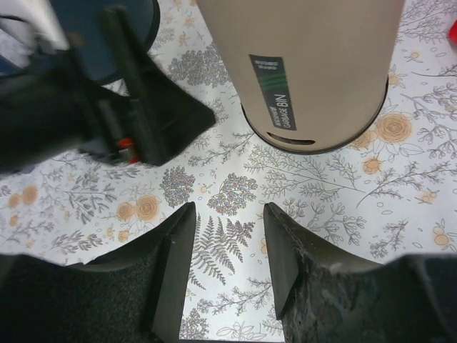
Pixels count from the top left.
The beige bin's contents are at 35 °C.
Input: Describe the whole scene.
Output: A beige bin with a dark label reading "GARBAGE BIN" stands on a white surface printed with flowers and leaves. Two black gripper fingers reach in from the bottom edge, and a blurry black object is close to the camera on the left. A dark bluish rounded object is partly visible at the upper left, with bits of red at the right edge.
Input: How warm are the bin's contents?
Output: 35 °C
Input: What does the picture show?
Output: A black gripper is over a white floral-patterned surface, with a beige bin standing on it and a dark blurry object at the left.
Input: sideways move needed to align with the container at pixel (307, 64)? Round it.
Output: right: 2 inches
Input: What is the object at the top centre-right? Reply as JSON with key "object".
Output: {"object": "beige bin with a dark label"}
